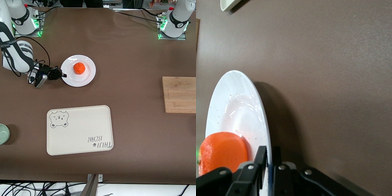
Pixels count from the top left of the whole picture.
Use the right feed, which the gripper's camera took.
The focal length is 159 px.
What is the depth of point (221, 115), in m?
0.272
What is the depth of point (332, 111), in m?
0.127
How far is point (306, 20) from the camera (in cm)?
15.5
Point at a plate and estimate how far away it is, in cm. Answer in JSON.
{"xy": [237, 118], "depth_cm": 25.1}
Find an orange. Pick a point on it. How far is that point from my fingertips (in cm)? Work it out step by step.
Where the fingertips would meet: at (270, 156), depth ≈ 16.4 cm
Orange: at (223, 152), depth ≈ 19.4 cm
Ahead = object depth − fingertip depth = 19.4 − 16.4 = 3.0 cm
Right of the fingertips ≈ -6.1 cm
Down from the fingertips ≈ 0.6 cm
Total distance = √(ahead² + right² + down²) = √(3.0² + (-6.1)² + 0.6²) = 6.8 cm
